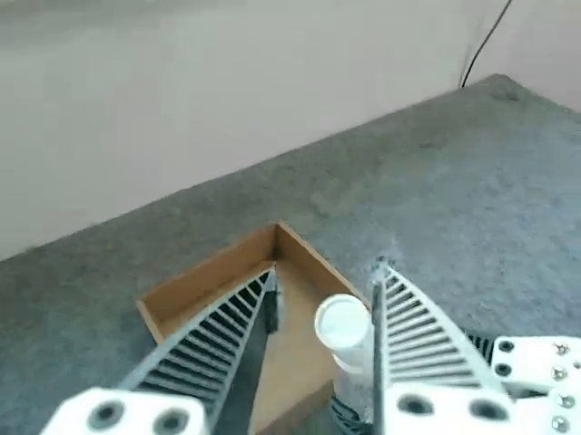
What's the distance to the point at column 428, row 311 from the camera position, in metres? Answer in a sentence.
The distance between the lens and the point at column 428, row 311 is 0.099 m.
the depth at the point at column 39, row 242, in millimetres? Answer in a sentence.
The distance between the lens and the point at column 39, row 242 is 463 mm.
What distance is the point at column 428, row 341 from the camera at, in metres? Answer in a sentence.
The point at column 428, row 341 is at a depth of 0.091 m.
